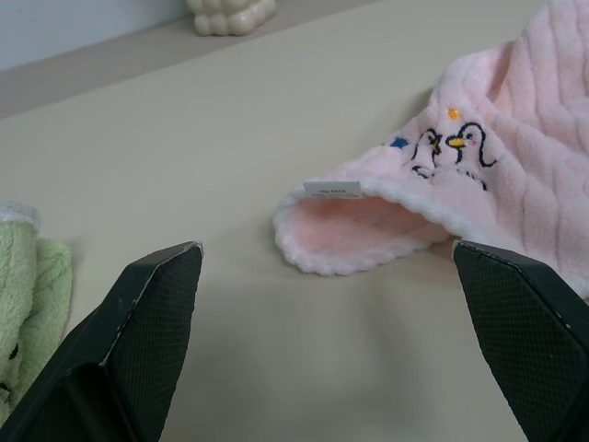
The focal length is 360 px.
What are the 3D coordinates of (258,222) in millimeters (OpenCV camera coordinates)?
(-20, 0, 195)

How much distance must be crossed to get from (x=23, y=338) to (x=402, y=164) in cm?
19.8

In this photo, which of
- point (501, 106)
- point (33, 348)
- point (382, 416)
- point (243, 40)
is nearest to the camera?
point (382, 416)

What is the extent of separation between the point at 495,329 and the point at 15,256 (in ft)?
0.62

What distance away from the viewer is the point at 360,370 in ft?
0.42

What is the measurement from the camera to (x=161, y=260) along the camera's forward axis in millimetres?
78

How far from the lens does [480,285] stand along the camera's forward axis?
0.289 ft

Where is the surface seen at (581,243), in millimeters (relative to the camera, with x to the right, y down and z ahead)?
(117, 9, 146)

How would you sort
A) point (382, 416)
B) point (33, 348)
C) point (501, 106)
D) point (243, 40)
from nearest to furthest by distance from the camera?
point (382, 416) < point (33, 348) < point (501, 106) < point (243, 40)

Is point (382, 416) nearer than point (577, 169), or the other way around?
point (382, 416)

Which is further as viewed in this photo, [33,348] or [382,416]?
[33,348]

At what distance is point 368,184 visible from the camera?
0.15 m

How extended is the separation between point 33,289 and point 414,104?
24.9 cm

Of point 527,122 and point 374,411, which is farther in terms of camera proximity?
point 527,122

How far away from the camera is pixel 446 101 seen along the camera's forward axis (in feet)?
0.68

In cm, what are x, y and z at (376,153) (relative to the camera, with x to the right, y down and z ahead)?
(4.6, -3.9, 20.5)

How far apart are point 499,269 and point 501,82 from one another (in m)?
0.19

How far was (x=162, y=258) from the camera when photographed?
0.08 metres

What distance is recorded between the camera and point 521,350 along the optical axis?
72 millimetres

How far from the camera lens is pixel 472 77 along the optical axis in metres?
0.22

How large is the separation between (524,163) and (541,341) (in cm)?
14.4

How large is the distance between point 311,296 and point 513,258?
0.09 m

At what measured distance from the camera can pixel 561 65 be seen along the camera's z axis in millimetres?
206
